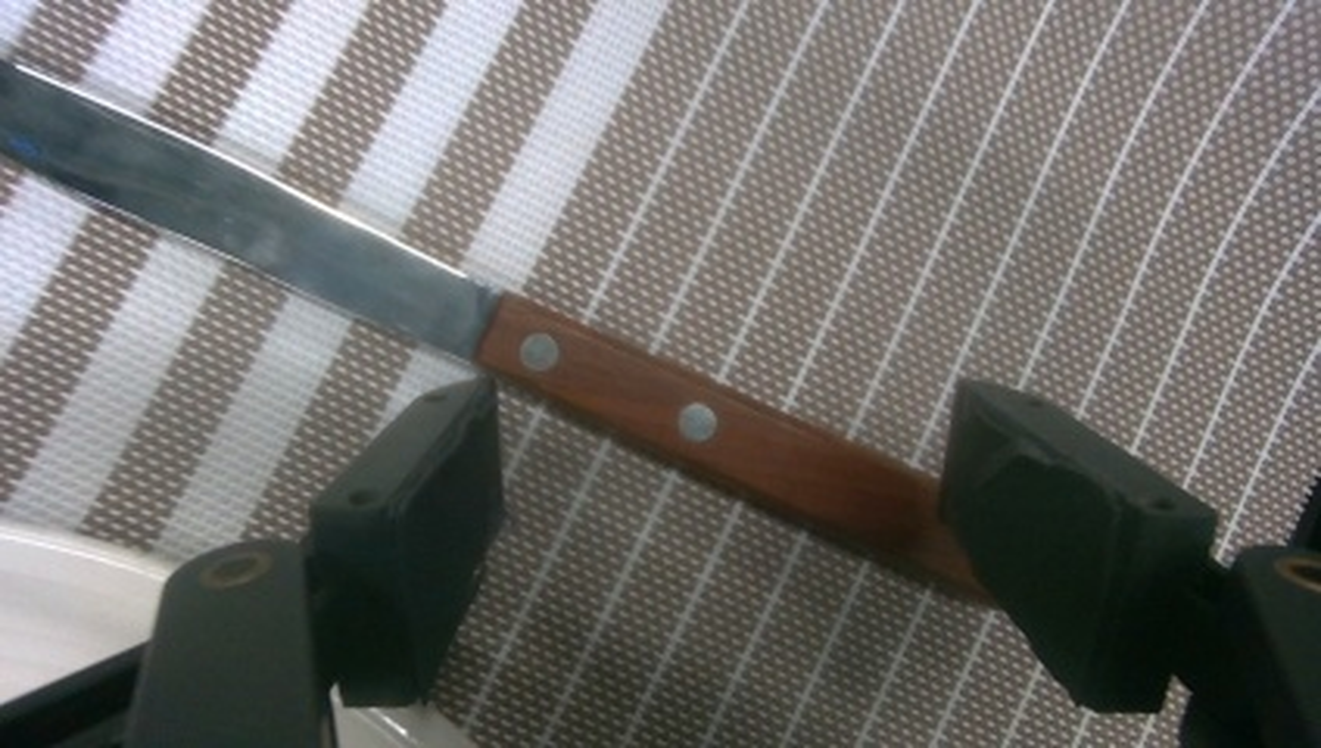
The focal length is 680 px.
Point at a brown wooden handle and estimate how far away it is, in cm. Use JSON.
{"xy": [808, 475], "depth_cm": 11.8}
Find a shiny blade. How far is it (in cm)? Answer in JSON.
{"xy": [154, 176], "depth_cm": 11.4}
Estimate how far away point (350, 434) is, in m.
0.117
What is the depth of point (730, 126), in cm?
12.6
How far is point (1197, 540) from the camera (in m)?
0.063
